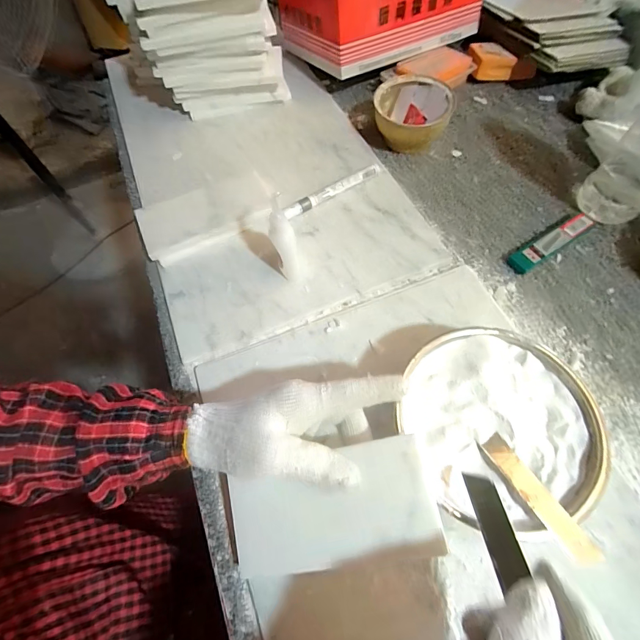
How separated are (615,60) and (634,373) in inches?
18.37

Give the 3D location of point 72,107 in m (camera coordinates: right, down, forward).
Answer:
(-1.252, -1.079, 1.813)

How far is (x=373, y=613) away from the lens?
0.259m

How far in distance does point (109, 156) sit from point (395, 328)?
1.987 meters

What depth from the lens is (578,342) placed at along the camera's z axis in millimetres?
353

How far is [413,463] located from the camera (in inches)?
9.40

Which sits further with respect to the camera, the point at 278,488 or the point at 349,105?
the point at 349,105

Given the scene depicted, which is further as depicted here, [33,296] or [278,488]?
[33,296]

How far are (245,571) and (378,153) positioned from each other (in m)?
0.489

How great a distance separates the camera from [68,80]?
1768 millimetres

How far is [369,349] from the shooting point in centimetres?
34.5

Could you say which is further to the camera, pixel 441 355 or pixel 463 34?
pixel 463 34

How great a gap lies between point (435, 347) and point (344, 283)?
130 millimetres

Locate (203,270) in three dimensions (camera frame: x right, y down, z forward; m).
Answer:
(-0.128, -0.054, 0.392)

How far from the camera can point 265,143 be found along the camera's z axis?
481mm

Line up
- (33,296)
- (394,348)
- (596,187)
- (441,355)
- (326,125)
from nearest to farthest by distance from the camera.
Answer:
1. (441,355)
2. (394,348)
3. (596,187)
4. (326,125)
5. (33,296)

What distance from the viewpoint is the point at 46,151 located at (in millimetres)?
1759

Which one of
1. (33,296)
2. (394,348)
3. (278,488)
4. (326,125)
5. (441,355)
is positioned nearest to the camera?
(278,488)

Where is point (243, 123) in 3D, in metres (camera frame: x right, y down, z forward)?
(-0.108, -0.279, 0.507)

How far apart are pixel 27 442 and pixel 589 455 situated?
1.292ft

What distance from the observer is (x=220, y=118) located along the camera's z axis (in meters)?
0.519

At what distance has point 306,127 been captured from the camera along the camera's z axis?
510 millimetres

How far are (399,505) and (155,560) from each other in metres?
0.326
